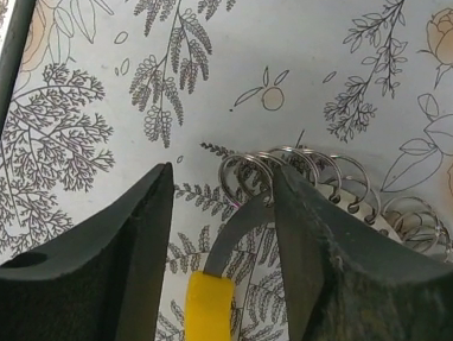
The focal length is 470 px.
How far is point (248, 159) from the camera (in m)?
0.173
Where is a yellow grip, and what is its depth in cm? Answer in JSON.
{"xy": [210, 294], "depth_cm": 17.5}
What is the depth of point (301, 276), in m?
0.096
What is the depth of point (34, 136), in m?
0.172
